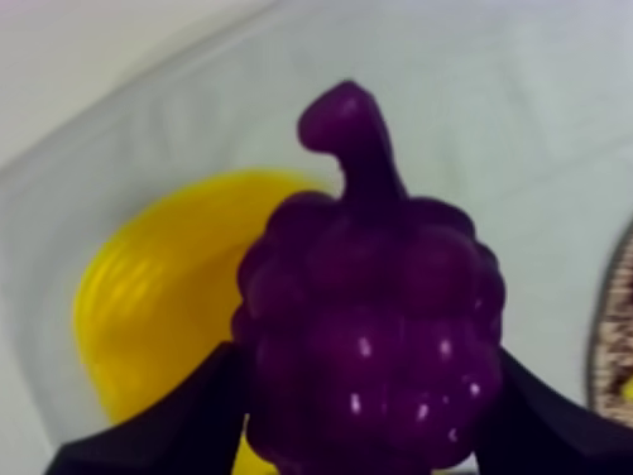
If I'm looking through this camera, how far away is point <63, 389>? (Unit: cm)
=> Approximately 43.0 centimeters.
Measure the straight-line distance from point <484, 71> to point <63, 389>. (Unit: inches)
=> Estimated: 19.1 inches.
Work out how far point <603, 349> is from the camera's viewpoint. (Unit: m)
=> Approximately 0.309 meters.
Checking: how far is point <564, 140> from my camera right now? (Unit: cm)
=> Depth: 33.2 centimeters.
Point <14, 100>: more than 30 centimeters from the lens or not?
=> Yes
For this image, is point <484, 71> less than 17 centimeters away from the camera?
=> No
